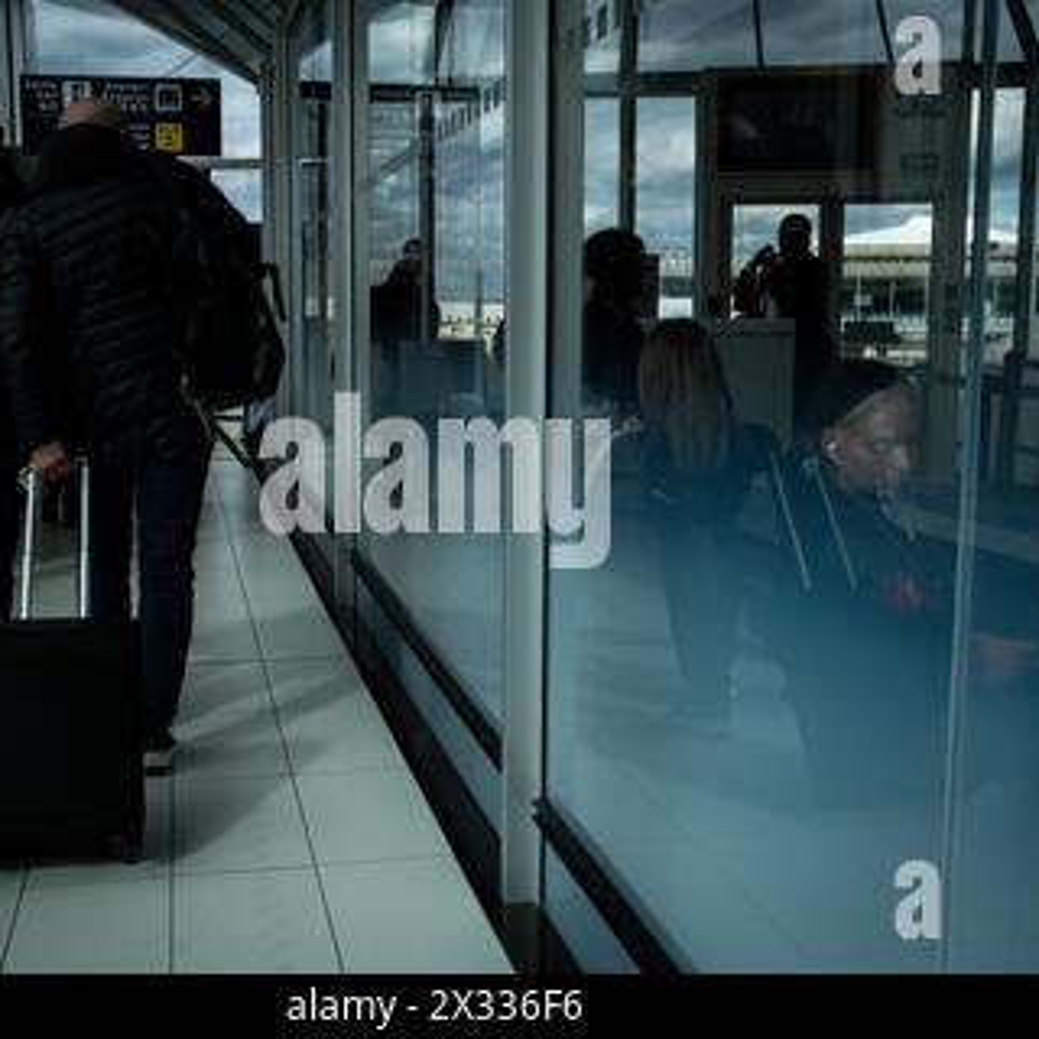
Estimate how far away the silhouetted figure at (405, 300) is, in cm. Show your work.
Edges: (409, 238), (409, 340)
Real size ≈ 36.2 cm
Size in pixels = 340 - 238 = 102 px
Focal length ≈ 1440 px
Distance = focal length × real size / size in pixels = 1440 × 36.2 / 102 = 511.1 cm
